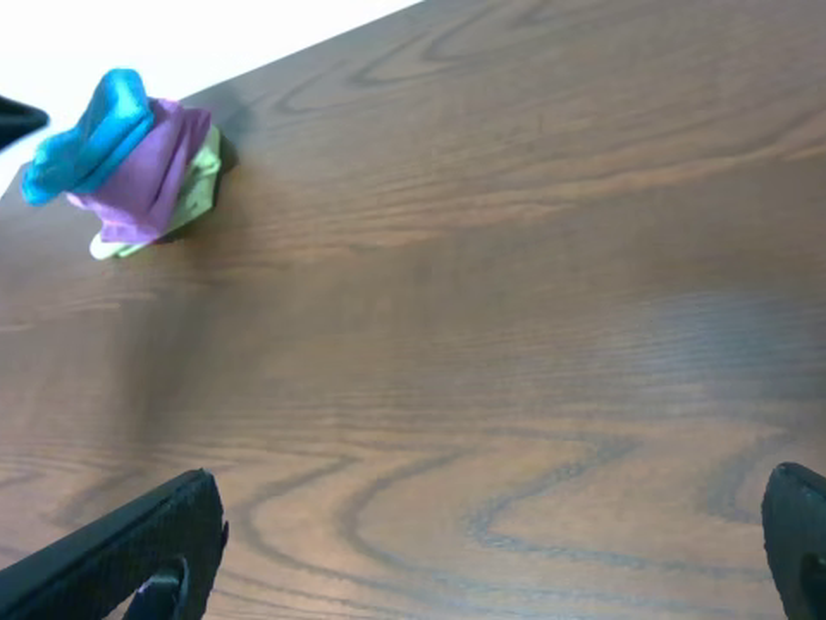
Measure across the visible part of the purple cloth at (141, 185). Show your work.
Actual span ~ 17.1 cm
Opposite edges: (102, 231), (205, 113)
Span in pixels = sqrt((205 - 102)**2 + (231 - 113)**2) = 157 px
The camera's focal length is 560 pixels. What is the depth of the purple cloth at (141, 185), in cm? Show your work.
Distance = focal length * actual span / span in pixels = 560 * 17.1 / 157 = 61.0 cm
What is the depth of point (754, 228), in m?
0.35
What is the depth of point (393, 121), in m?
0.56
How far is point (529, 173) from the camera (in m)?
0.45
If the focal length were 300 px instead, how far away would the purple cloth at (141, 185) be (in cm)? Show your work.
Distance = focal length * actual span / span in pixels = 300 * 17.1 / 157 = 32.7 cm
